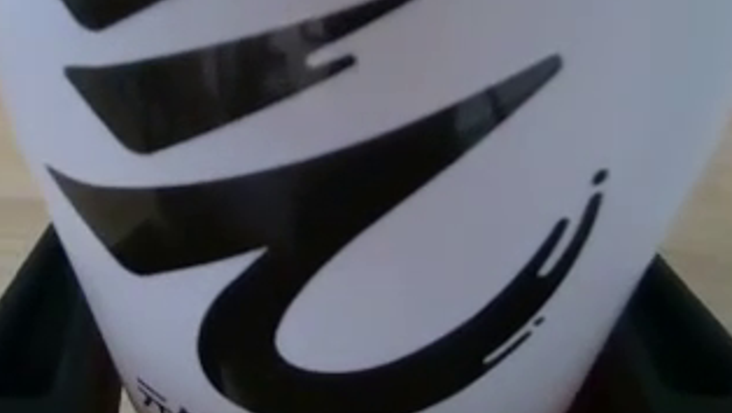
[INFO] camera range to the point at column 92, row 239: 69mm.
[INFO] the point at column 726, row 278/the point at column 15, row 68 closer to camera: The point at column 15, row 68.
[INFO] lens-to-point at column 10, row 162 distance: 253mm.
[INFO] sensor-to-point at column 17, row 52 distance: 60mm.
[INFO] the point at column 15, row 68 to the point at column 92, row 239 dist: 17mm.
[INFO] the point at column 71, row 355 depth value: 83mm.
